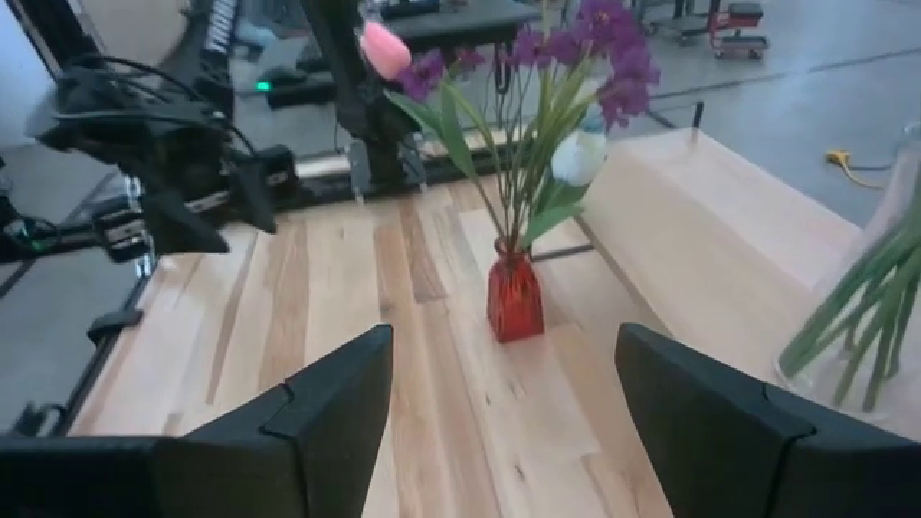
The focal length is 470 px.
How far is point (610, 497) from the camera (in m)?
0.366
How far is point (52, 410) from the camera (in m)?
0.477
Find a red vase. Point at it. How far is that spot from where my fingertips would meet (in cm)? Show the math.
Where the fingertips would meet: at (506, 341), depth ≈ 10.9 cm
Red vase: at (513, 300), depth ≈ 48.3 cm
Forward = object depth − fingertip depth = 48.3 − 10.9 = 37.4 cm
Right of the fingertips ≈ 4.3 cm
Down from the fingertips ≈ 2.1 cm
Distance = √(forward² + right² + down²) = √(37.4² + 4.3² + 2.1²) = 37.7 cm
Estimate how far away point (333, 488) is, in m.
0.071
